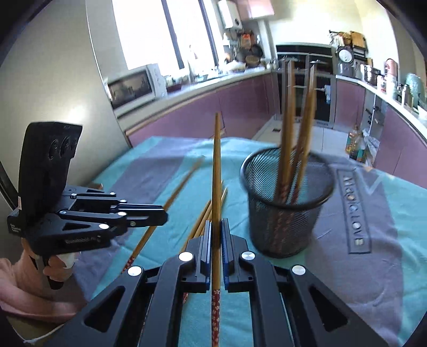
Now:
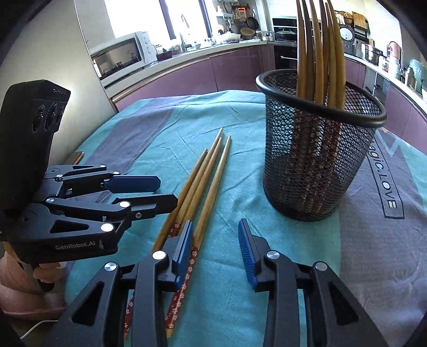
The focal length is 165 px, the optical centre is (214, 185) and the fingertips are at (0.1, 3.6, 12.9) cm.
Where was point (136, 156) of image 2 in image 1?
[152, 199]
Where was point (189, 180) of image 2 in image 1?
[196, 224]
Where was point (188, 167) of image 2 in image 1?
[196, 213]
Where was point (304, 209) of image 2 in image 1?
[275, 250]
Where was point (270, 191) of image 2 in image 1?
[252, 237]
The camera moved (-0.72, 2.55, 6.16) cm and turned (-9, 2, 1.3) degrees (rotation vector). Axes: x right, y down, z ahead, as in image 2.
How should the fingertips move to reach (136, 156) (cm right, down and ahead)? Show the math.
Same point in image 1: (152, 199)
Lens distortion: too large to triangulate
Estimated depth ≈ 21.7 cm
Right of the camera ≈ -11.4 cm
Down from the camera ≈ -4.3 cm
Offset = (right, down, depth) - fingertips = (-11.4, -4.3, 21.7) - (0.1, 3.6, 12.9) = (-11.5, -7.9, 8.8) cm
If I closed now, would that point be between the fingertips? no
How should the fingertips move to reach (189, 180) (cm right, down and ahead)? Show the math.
Same point in image 1: (196, 224)
Lens distortion: too large to triangulate
Estimated depth ≈ 15.7 cm
Right of the camera = (x - centre x) × depth / focal length = (189 - 214) × 15.7 / 165 = -2.4 cm
Down from the camera = (y - centre y) × depth / focal length = (180 - 185) × 15.7 / 165 = -0.5 cm
Offset = (right, down, depth) - fingertips = (-2.4, -0.5, 15.7) - (0.1, 3.6, 12.9) = (-2.5, -4.1, 2.8) cm
If I closed now, would that point be between the fingertips? no
